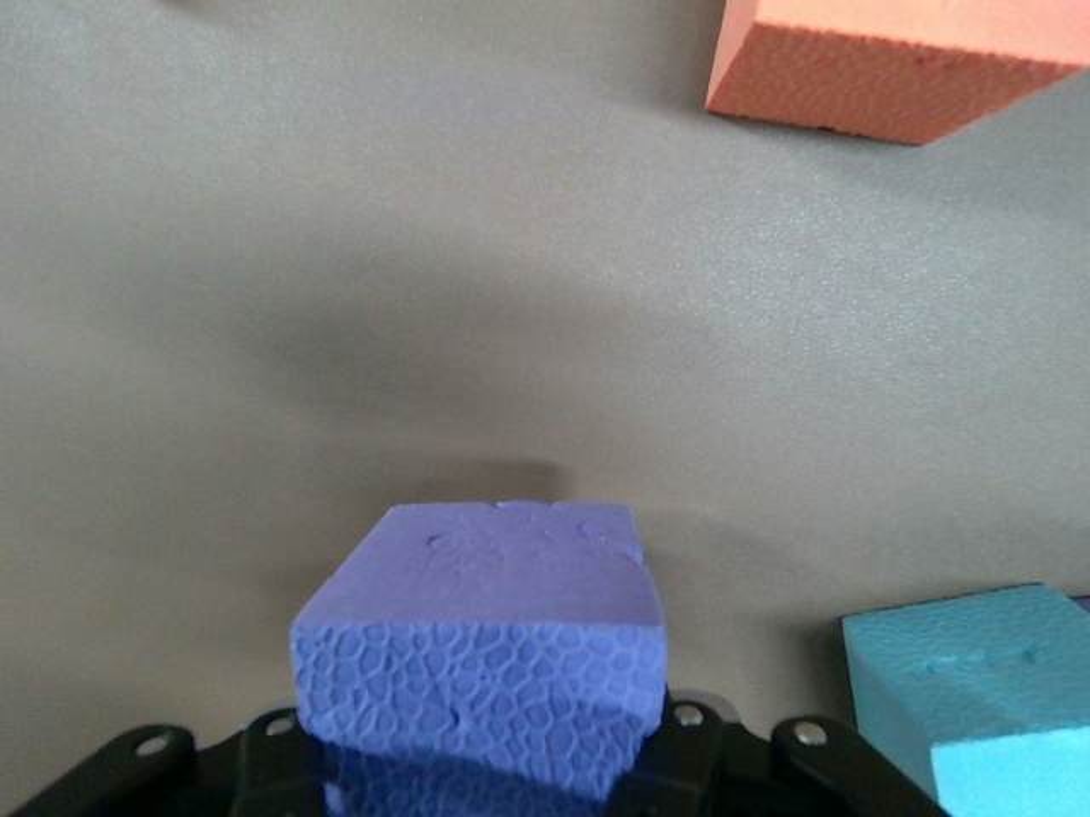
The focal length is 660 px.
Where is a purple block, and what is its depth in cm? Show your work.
Location: (489, 637)
Edge pixels: (292, 651), (665, 651)
Span in the image = 665 − 292 = 373 px
Physical span ≈ 5.8 cm
Distance = focal length × physical span / span in the image = 660 × 5.8 / 373 = 10.3 cm
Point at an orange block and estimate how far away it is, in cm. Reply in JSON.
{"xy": [883, 68], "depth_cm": 12.9}
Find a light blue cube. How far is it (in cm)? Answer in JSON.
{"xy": [971, 685], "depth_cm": 15.3}
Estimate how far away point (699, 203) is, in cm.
17.7
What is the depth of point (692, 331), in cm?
18.4
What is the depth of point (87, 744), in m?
0.228
